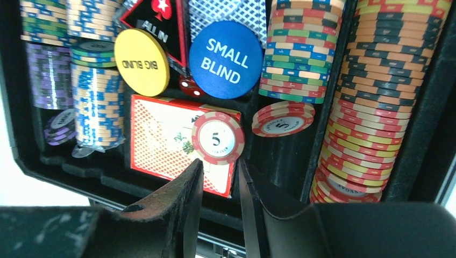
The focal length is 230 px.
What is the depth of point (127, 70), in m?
0.17
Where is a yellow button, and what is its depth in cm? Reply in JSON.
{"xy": [141, 61], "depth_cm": 16.2}
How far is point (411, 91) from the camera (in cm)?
11.3
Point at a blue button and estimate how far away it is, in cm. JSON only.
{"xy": [225, 60], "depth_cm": 14.8}
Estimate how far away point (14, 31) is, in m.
0.19
